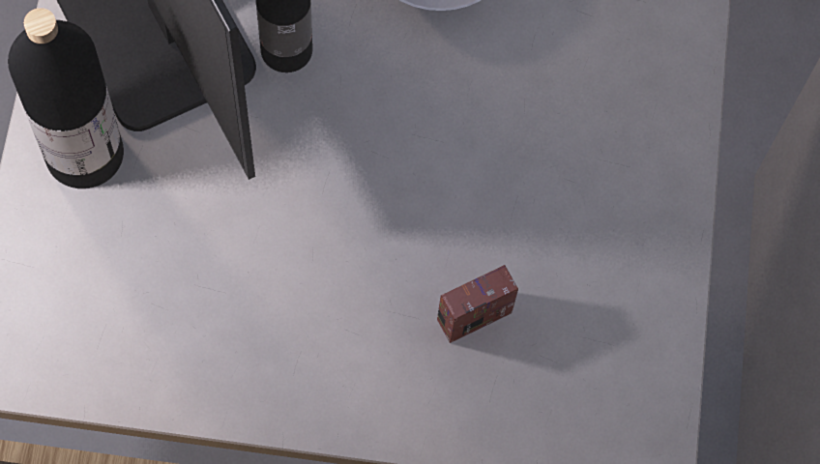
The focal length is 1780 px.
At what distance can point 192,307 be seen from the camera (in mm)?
1927

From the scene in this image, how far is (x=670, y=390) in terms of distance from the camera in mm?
1912

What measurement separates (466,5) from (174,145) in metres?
0.367

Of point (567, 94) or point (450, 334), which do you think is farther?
point (567, 94)

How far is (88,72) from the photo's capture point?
1762 millimetres

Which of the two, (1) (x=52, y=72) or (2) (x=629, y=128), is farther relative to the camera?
(2) (x=629, y=128)

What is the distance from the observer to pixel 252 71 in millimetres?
2020

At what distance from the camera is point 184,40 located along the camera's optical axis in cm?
181.8

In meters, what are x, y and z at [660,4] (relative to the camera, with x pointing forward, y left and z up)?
(2.081, -0.294, 0.266)

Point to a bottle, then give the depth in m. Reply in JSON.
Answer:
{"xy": [66, 101], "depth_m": 1.766}

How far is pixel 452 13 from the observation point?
2.067 meters

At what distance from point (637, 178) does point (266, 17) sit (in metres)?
0.452

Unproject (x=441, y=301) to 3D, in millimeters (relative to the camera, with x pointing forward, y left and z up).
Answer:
(1864, -33, -73)

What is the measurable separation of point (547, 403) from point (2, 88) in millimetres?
1270

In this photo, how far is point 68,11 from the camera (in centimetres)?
204.0

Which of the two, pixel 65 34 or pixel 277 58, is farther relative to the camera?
pixel 277 58

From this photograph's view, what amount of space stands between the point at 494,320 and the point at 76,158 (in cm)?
48.1

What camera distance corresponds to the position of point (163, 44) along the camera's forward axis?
2.028 m
